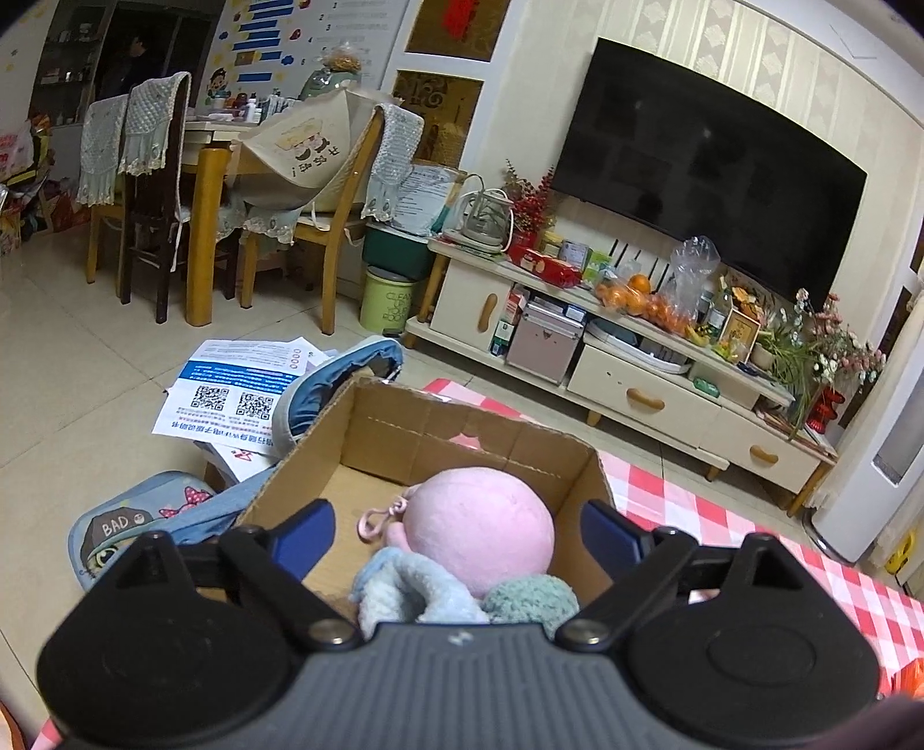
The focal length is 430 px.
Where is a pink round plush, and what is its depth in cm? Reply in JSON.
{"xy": [479, 522], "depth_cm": 24.8}
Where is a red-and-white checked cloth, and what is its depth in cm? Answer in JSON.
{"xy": [646, 506], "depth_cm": 43.8}
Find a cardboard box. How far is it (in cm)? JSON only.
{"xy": [380, 438], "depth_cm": 34.1}
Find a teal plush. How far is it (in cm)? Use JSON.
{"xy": [543, 600], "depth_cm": 21.2}
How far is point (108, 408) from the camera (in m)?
0.82
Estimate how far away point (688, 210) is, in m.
1.20
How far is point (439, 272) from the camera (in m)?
1.39
